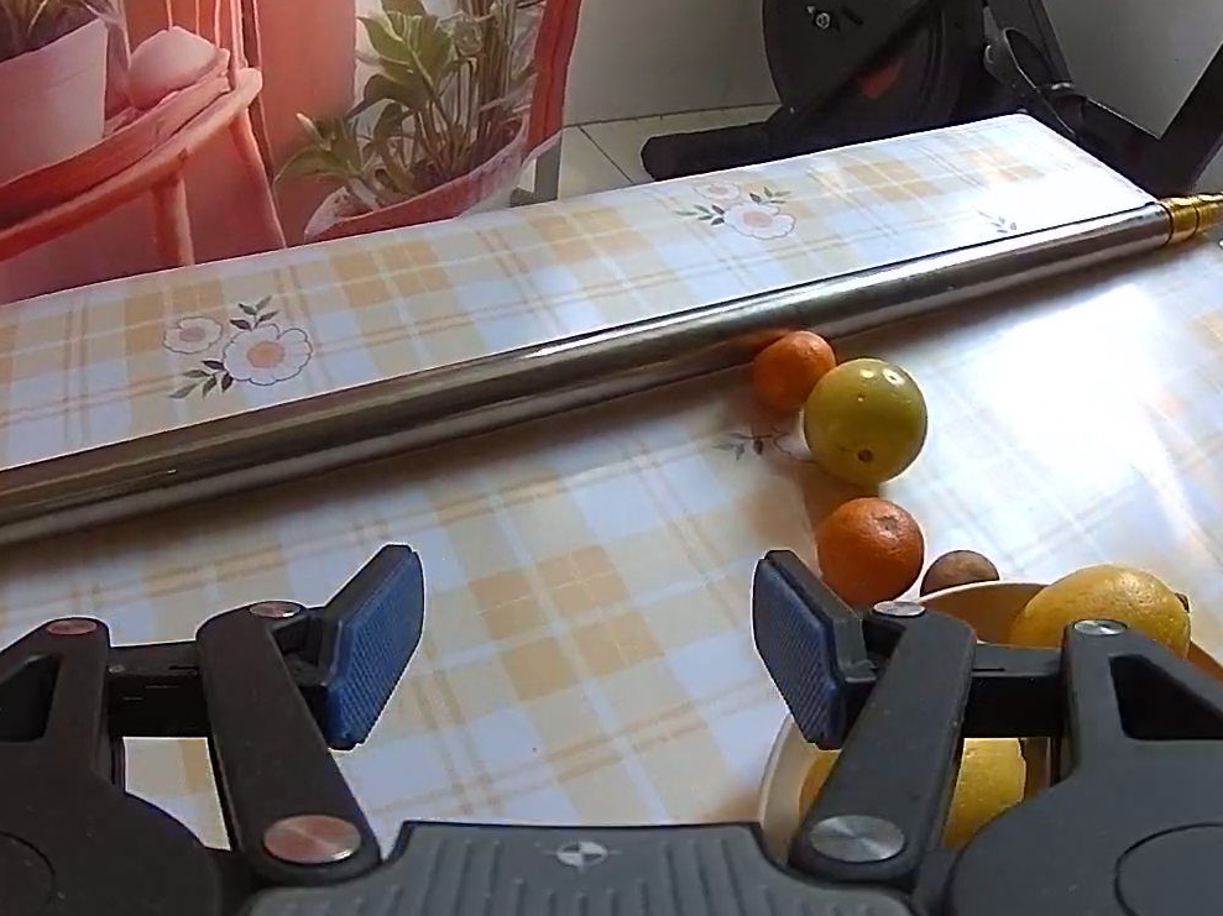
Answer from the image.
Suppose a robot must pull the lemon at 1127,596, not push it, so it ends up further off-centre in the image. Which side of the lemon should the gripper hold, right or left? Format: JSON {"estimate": "right"}
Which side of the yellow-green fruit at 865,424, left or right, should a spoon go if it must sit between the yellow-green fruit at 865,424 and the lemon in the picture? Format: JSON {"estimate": "right"}
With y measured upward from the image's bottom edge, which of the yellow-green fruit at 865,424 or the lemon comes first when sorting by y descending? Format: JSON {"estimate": "the yellow-green fruit"}
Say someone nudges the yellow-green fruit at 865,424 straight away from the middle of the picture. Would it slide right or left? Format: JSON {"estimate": "right"}
